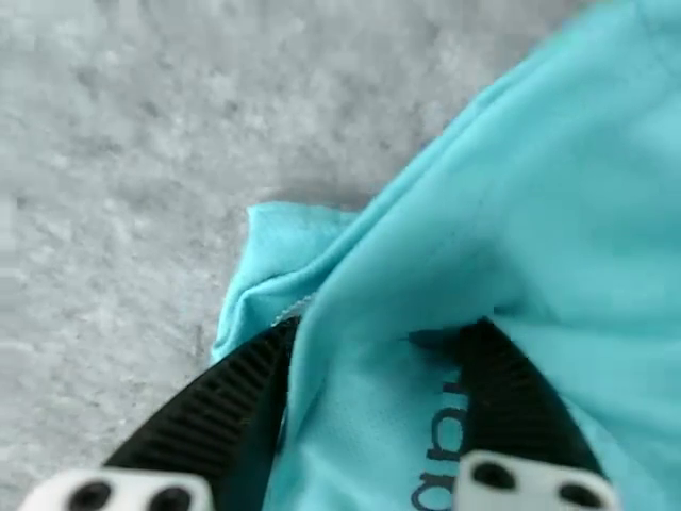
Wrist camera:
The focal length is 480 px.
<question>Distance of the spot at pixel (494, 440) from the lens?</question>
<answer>Around 8.5 cm</answer>
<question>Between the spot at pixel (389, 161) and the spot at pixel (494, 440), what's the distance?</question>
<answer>Around 5.7 cm</answer>
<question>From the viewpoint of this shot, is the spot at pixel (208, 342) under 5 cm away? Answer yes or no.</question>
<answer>No</answer>
